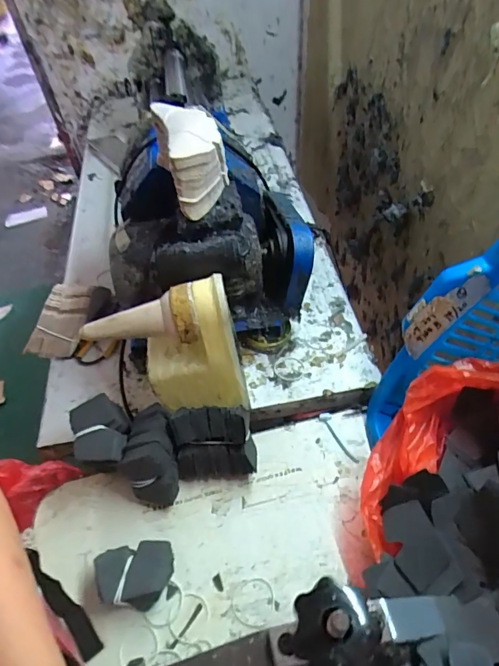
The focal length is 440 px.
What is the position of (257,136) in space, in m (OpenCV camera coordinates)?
(0.021, -0.540, 1.205)

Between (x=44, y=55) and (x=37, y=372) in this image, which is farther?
(x=37, y=372)

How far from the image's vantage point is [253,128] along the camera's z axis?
1209 millimetres

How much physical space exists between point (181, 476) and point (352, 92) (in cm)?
128.3

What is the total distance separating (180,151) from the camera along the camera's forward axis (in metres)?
0.548

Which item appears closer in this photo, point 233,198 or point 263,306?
point 233,198

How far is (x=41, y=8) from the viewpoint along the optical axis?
129.9 centimetres

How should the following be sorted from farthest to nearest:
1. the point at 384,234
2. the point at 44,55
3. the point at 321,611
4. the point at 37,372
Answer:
the point at 37,372
the point at 44,55
the point at 384,234
the point at 321,611

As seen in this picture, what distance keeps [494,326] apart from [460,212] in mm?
338

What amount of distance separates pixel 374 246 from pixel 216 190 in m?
0.755

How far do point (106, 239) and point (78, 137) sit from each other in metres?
0.779

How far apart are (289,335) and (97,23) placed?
1313mm

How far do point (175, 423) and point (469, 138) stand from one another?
728 millimetres

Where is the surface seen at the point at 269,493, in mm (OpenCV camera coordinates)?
(26, 216, 590)

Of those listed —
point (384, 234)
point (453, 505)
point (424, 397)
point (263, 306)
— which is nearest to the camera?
point (453, 505)

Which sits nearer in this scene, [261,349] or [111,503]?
[111,503]

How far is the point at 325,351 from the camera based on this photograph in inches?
28.18

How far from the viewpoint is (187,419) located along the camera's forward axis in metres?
0.567

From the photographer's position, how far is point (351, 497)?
1.917 feet

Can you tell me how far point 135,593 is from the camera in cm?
48.3

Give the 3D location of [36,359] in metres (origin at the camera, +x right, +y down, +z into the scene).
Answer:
(-0.922, 0.117, 1.904)

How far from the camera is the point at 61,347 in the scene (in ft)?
2.363

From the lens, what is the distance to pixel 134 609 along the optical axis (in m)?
0.506
